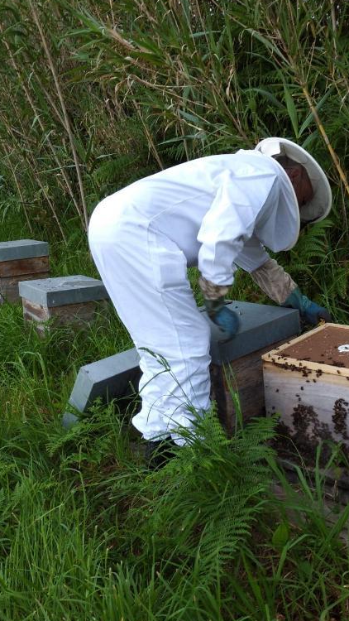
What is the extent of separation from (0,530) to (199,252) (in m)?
1.24

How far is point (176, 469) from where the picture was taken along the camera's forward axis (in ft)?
6.85

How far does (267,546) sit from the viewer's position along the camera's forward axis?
1.91 metres

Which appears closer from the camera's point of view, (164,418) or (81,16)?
(164,418)

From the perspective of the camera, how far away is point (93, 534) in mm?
2151

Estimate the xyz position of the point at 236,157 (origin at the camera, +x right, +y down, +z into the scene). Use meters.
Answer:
(0.26, -0.64, 2.66)

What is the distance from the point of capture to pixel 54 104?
5.27 metres

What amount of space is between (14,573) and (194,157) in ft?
10.8

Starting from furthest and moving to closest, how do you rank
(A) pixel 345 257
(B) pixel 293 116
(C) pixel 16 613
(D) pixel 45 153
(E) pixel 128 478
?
(D) pixel 45 153 > (A) pixel 345 257 > (B) pixel 293 116 > (E) pixel 128 478 > (C) pixel 16 613

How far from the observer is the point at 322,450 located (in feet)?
7.97

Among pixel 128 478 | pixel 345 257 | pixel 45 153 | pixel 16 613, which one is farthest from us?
pixel 45 153

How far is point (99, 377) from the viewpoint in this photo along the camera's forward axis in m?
2.75

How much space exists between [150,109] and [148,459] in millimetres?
3131

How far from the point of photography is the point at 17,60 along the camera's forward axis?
540 cm

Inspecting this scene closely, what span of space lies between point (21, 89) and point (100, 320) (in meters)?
2.80

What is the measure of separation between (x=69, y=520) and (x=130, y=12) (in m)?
3.16

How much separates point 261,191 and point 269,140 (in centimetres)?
40

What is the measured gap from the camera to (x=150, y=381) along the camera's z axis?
8.27ft

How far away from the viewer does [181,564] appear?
194cm

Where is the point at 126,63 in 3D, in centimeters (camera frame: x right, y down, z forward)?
(-28, -145, 370)

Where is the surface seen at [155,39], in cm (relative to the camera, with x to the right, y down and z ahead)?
(-11, -158, 368)

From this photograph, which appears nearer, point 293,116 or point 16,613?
point 16,613

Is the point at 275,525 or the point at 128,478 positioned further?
the point at 128,478
